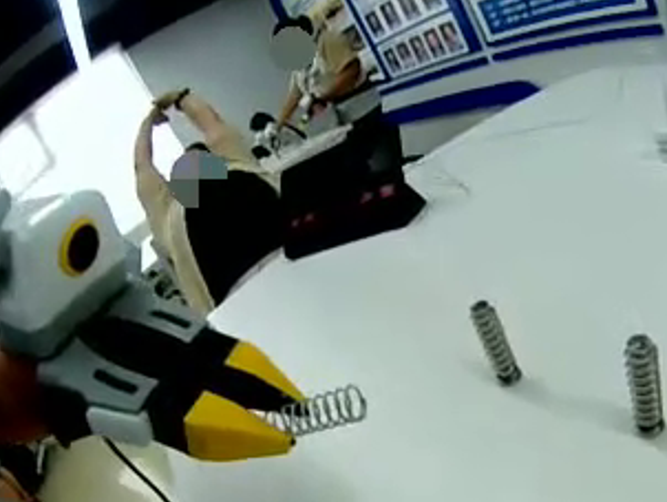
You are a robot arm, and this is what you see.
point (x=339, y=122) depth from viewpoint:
2.6 metres
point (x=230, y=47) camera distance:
4.4 metres
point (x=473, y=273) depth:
0.4 metres
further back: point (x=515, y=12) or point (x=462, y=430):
Point (x=515, y=12)
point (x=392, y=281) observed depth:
0.5 metres
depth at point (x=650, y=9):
1.6 metres
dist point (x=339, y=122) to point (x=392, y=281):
2.2 metres
